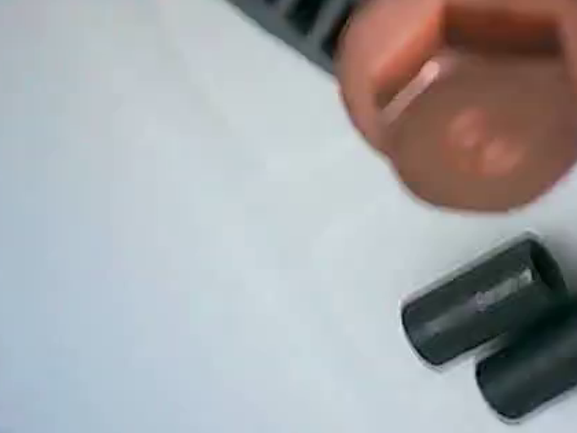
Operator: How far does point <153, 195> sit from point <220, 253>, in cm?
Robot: About 3.9 centimetres
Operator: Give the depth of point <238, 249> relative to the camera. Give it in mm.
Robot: About 267 millimetres
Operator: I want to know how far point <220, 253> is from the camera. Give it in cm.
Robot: About 26.6 centimetres
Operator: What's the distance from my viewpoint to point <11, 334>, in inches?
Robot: About 9.4 inches
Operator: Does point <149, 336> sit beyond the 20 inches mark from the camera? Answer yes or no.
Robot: No
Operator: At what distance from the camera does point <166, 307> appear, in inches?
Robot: About 10.0 inches
